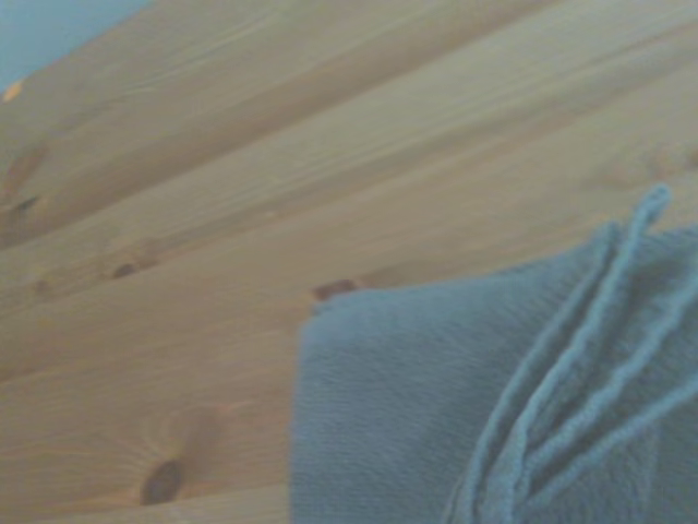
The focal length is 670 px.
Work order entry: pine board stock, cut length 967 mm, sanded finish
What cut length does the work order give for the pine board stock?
967 mm
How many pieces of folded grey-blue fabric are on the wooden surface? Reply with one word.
One
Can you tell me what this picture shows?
A slightly blurry view of a folded grey-blue fabric item with twisted cords or tassels, resting on a light wooden surface with dark knots.
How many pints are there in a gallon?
Eight pints
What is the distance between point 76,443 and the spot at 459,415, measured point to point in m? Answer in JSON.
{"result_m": 0.24}
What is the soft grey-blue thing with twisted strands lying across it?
A folded knitted fabric item
